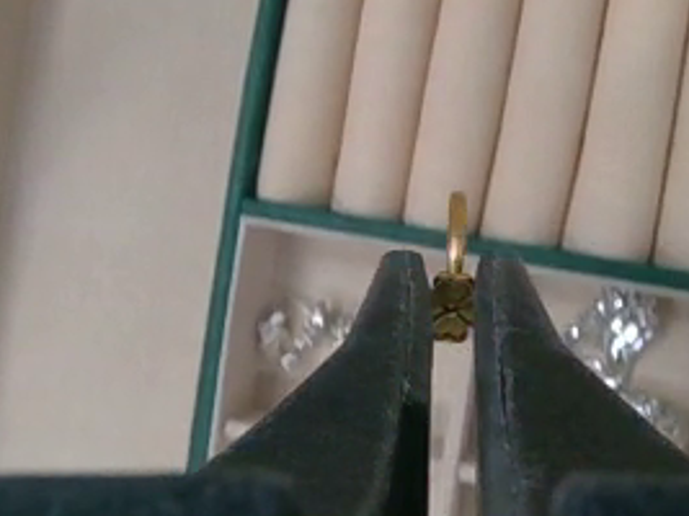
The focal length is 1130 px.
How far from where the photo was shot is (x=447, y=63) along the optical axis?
0.209 metres

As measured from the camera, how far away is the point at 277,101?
0.218 m

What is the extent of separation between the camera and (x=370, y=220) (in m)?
0.213

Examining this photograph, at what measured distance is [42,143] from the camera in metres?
0.248

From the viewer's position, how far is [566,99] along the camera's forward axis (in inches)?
8.06

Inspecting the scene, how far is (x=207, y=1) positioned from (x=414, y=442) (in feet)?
0.548

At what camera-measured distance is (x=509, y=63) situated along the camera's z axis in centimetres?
20.9

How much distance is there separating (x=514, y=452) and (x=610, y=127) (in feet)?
0.434

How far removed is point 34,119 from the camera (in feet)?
0.814

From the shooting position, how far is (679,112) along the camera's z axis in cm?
20.1

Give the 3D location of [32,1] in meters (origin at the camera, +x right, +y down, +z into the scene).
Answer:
(-0.067, -0.056, 0.246)

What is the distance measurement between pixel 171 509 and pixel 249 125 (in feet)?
0.611

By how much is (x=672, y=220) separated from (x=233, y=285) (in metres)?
0.084

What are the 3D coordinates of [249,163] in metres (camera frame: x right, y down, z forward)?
(-0.018, -0.018, 0.219)

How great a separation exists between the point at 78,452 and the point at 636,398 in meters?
0.118

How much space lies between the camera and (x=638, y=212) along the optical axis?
0.664 feet

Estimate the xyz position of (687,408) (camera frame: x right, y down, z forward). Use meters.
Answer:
(0.067, 0.029, 0.215)
